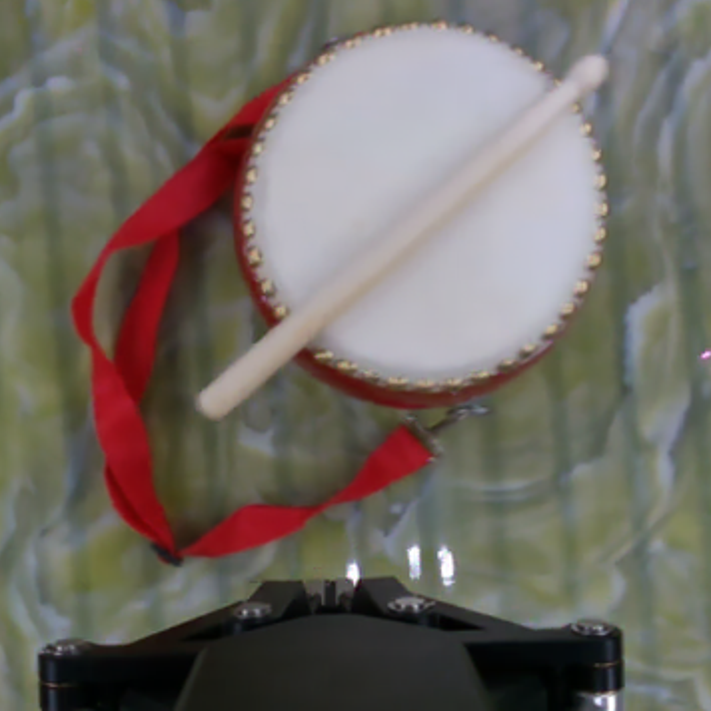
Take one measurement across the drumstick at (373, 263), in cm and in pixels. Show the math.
Physical size: about 22.8 cm
Edge pixels: (202, 413), (606, 61)
Size in pixels = sqrt((606 - 202)^2 + (413 - 61)^2) = 536 px
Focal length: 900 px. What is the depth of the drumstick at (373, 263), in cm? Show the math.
Depth = focal length * physical size / size in pixels = 900 * 22.8 / 536 = 38.3 cm
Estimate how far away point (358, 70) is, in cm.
40.1
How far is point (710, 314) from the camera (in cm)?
51.1
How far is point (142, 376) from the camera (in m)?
0.500
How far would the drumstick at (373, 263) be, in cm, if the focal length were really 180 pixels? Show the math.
Depth = focal length * physical size / size in pixels = 180 * 22.8 / 536 = 7.7 cm
